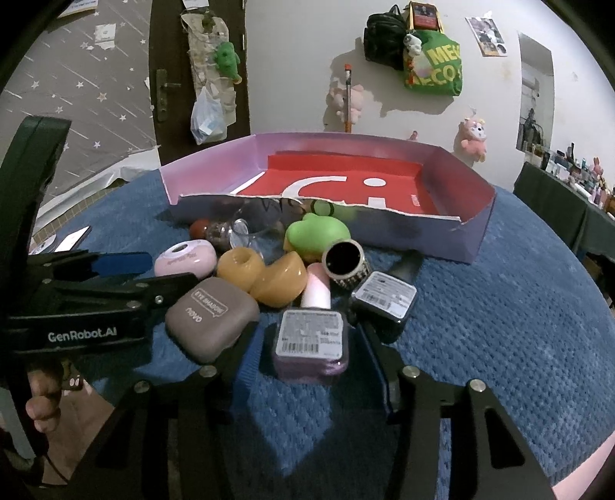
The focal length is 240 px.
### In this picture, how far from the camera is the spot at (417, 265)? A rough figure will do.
6 in.

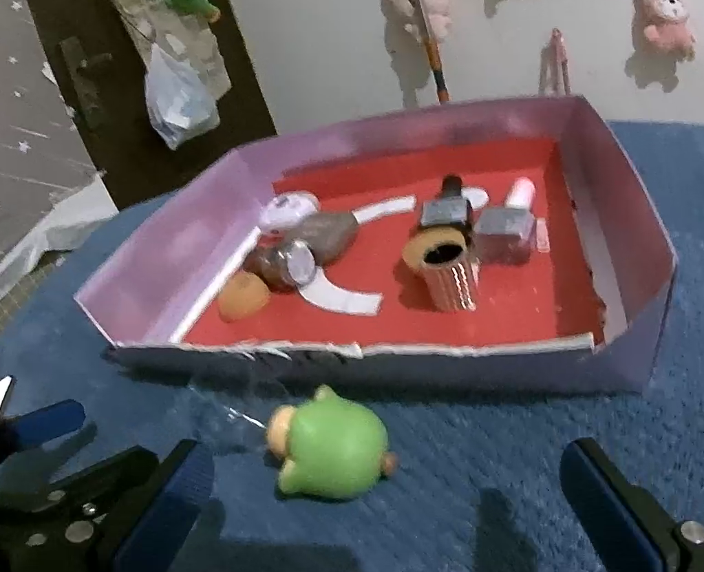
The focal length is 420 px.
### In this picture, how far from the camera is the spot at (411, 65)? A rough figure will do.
50 in.

